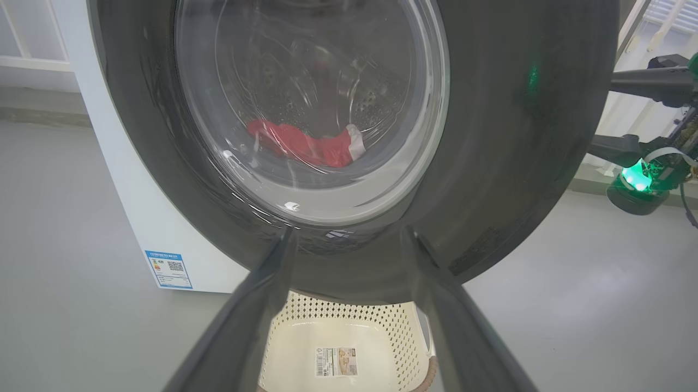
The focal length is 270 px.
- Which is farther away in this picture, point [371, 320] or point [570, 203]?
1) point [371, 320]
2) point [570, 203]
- 2)
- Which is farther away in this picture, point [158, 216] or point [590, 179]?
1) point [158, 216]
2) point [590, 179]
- 2)
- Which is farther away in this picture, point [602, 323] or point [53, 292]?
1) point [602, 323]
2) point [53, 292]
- 1)
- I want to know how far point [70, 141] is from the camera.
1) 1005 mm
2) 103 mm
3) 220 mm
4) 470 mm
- 1)
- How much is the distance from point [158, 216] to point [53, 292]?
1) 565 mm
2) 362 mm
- 2)
